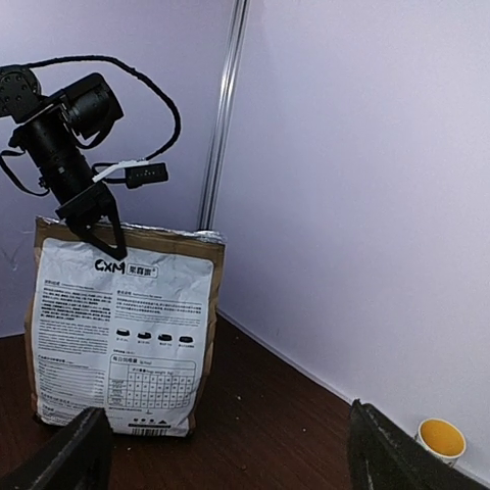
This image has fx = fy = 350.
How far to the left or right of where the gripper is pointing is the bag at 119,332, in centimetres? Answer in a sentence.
For the fingers to line up with the bag at 119,332, the hand should shift 14.0 centimetres left.
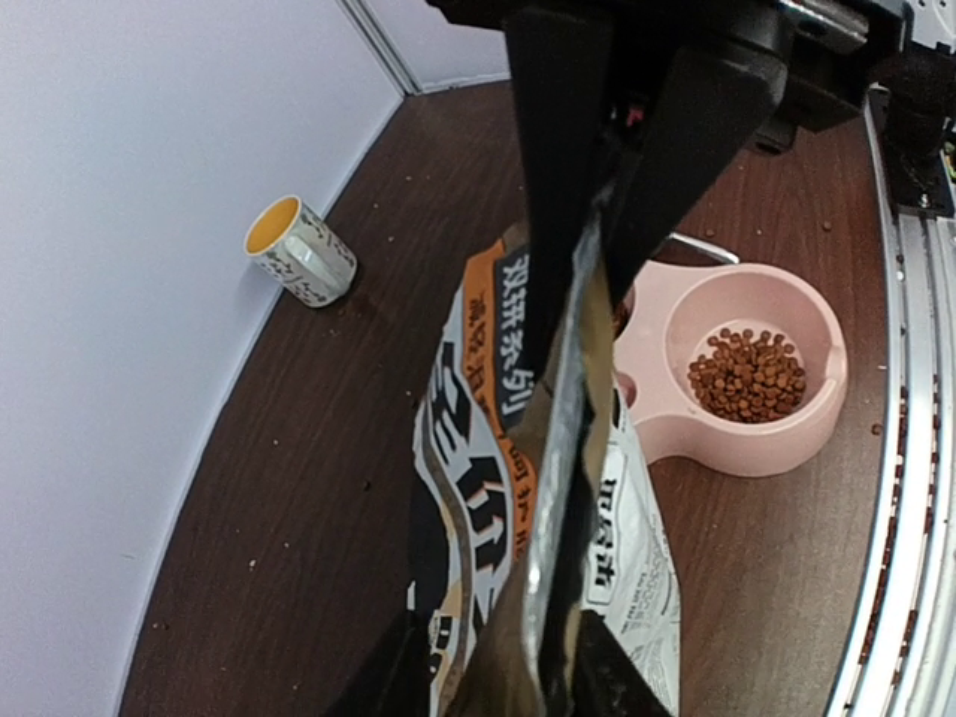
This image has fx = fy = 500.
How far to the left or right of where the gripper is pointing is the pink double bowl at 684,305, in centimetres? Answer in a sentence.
For the fingers to line up with the pink double bowl at 684,305, the hand should shift 14.0 centimetres right.
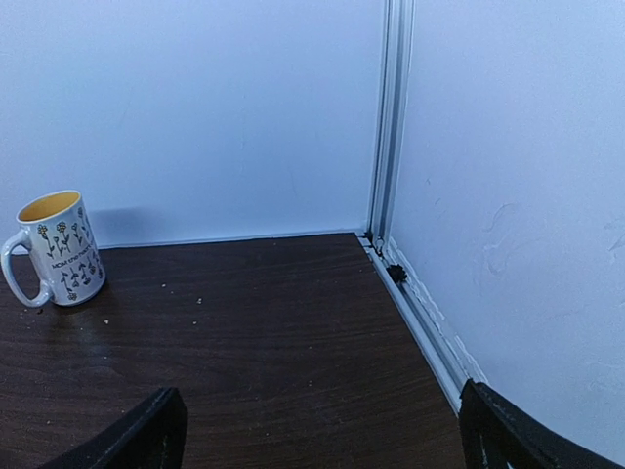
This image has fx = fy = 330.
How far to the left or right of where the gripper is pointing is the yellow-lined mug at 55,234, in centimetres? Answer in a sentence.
For the fingers to line up with the yellow-lined mug at 55,234, the hand should shift 27.9 centimetres left.
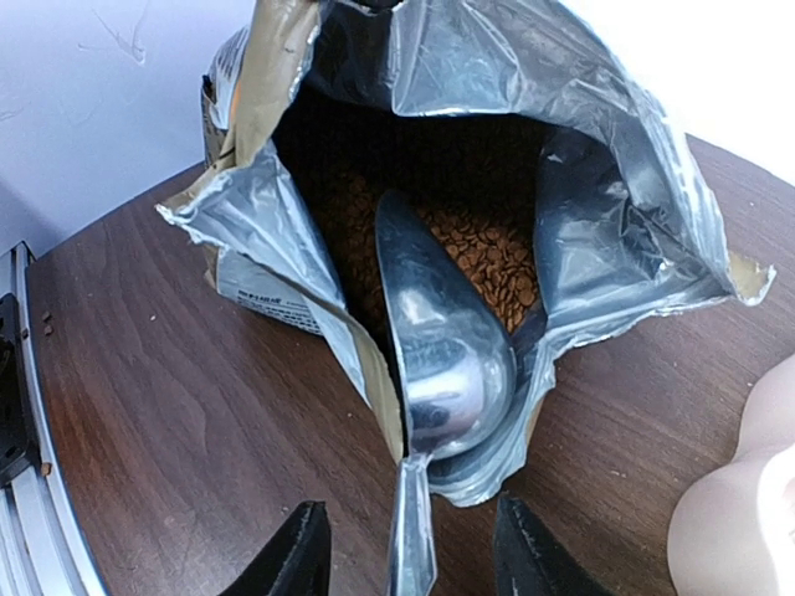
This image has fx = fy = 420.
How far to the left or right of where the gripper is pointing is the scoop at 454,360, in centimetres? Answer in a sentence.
For the fingers to line up with the scoop at 454,360, the hand should shift 1.2 centimetres right.
